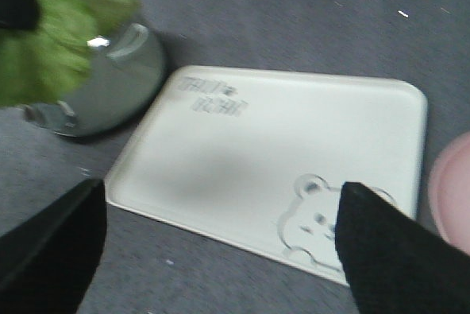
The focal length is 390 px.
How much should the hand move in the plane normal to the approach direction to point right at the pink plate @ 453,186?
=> 22.9 cm right; 14.2 cm down
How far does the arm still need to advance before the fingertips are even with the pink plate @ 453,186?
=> 24.0 cm
